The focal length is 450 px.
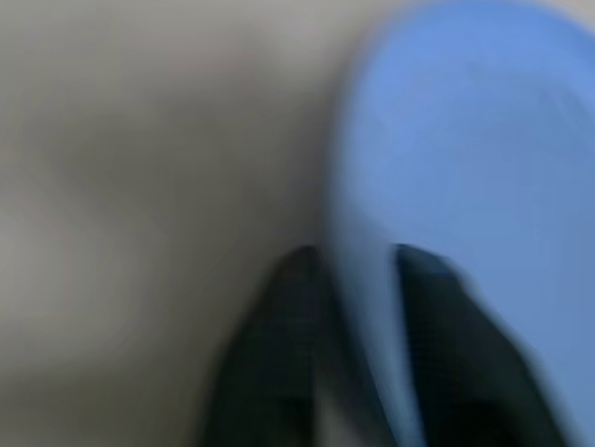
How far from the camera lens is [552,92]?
0.575ft

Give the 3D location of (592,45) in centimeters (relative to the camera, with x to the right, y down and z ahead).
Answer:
(12.9, -7.8, 19.0)

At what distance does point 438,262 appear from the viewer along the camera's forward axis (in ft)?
0.28

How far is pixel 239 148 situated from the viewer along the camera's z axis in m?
0.12

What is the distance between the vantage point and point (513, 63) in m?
0.17

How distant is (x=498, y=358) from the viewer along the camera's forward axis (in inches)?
2.63

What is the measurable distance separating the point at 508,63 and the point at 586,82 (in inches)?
1.79

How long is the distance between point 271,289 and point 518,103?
13.4cm

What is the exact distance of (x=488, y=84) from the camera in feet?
0.52

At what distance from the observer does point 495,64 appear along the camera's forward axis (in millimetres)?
164

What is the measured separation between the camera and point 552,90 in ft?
0.58

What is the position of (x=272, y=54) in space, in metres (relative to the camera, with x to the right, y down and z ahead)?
(-0.007, -0.051, 0.134)

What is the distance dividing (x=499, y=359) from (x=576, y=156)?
0.456ft
